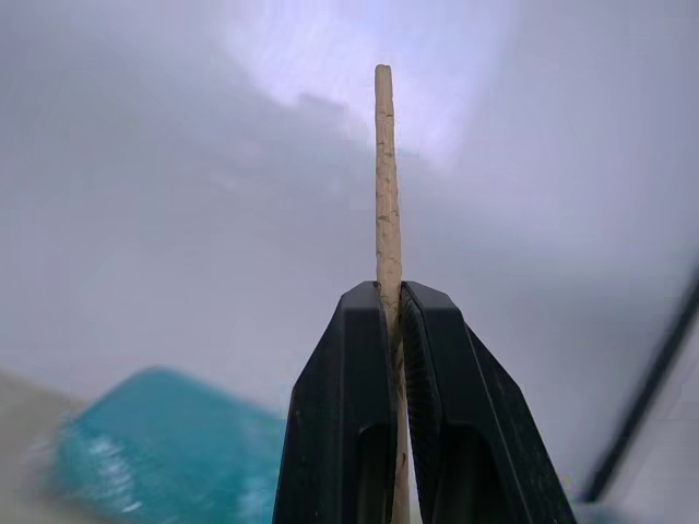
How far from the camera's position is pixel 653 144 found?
0.774 m

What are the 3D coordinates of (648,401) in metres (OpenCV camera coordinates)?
(0.671, 0.305, 0.944)

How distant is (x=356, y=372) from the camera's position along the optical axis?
6.5 centimetres

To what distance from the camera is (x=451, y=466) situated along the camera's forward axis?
63 mm

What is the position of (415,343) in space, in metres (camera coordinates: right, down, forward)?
(0.012, 0.014, 0.076)

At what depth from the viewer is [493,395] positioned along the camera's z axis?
0.214 feet

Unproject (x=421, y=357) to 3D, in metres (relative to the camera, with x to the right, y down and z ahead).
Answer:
(0.012, 0.015, 0.072)

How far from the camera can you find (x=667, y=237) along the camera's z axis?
2.648ft

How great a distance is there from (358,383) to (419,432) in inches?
0.62

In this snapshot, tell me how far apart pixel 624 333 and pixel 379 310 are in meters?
0.949

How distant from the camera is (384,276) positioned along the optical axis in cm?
9.7

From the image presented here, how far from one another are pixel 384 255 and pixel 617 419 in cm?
108.0

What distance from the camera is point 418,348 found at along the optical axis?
0.241ft

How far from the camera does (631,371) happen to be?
2.914 ft

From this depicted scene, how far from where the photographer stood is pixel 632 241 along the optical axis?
79.5cm

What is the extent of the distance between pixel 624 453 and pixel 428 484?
3.972ft

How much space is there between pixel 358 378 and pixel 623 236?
2.920 ft
